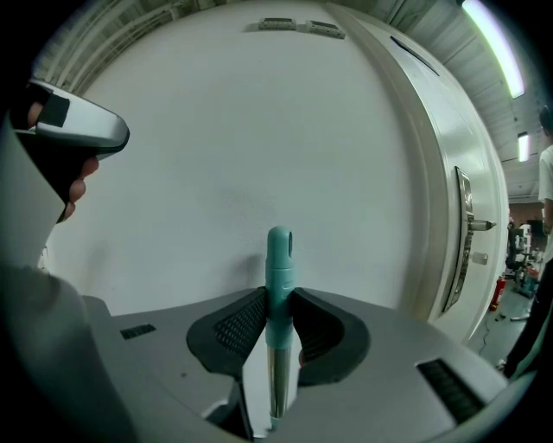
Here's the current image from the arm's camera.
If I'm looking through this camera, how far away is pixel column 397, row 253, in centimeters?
In camera coordinates, pixel column 397, row 253 has a depth of 12.6 cm.

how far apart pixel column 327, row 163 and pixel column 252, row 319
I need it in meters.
The real-world distance between pixel column 327, row 163 and pixel column 252, row 319 is approximately 0.151 m.

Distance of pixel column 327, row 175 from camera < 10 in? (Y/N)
Y

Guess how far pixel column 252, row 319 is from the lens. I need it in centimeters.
Relative to the camera, pixel column 252, row 319 sits at a depth of 7.9 cm.

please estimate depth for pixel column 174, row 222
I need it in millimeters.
The camera is separated from pixel column 174, row 222 by 117 mm.

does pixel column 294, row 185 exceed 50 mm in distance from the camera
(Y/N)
Y

